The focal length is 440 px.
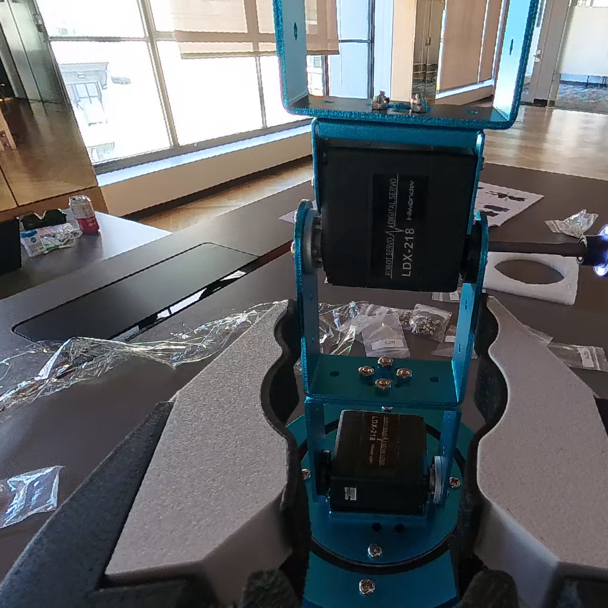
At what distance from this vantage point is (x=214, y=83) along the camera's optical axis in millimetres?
4526

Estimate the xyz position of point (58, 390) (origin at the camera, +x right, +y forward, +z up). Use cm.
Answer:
(-18.6, 39.6, -7.2)

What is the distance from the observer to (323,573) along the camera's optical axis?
166mm

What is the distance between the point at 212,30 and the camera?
171.80 inches

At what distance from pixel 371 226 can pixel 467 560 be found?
13.6 centimetres

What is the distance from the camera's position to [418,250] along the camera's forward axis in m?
0.122

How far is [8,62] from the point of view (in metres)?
2.678

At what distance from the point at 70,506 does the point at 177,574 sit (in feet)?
0.080

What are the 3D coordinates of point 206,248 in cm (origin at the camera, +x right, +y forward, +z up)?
(-11.7, 64.4, 7.1)

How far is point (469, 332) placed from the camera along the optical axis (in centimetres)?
13.4

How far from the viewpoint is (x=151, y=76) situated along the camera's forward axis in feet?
13.320

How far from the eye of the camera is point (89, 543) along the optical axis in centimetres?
7.1

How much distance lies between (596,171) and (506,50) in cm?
559.5

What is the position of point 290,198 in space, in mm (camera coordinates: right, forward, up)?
(-9, 813, 181)

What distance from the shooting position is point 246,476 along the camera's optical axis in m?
0.077
